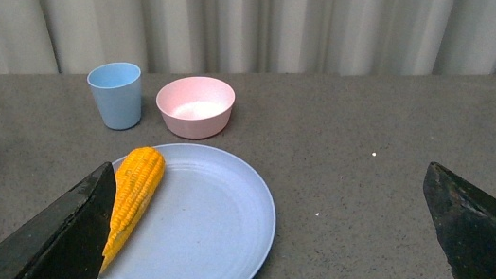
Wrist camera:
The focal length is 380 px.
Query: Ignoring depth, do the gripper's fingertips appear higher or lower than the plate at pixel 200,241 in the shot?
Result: higher
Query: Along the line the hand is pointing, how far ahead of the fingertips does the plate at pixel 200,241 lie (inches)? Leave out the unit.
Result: 7
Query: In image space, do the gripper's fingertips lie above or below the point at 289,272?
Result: above
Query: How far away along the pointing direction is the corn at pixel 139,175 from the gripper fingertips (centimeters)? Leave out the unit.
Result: 24
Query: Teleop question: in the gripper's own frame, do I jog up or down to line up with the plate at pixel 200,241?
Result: down
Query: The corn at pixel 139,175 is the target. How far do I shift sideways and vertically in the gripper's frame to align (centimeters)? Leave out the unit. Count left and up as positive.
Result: (+11, -23)
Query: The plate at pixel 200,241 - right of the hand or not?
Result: no
